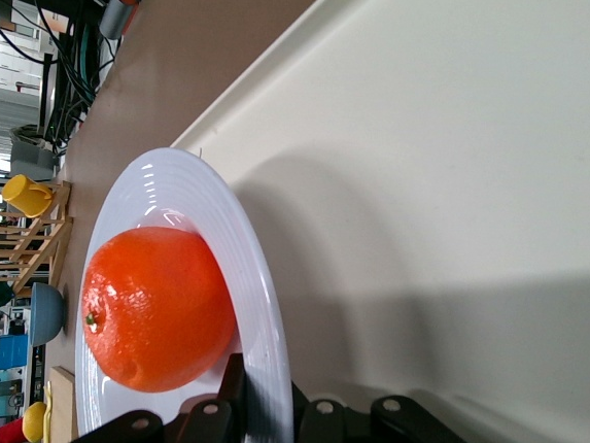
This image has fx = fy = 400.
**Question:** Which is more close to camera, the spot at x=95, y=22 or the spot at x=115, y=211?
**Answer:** the spot at x=115, y=211

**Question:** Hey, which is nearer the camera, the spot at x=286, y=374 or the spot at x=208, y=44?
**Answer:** the spot at x=286, y=374

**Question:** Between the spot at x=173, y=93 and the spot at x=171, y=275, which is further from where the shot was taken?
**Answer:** the spot at x=173, y=93

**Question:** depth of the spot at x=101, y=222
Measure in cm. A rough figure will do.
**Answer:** 24 cm

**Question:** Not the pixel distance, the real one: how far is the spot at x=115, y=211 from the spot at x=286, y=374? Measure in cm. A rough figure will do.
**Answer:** 16 cm

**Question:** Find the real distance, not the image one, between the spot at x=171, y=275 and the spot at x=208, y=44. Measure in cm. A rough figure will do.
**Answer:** 22 cm

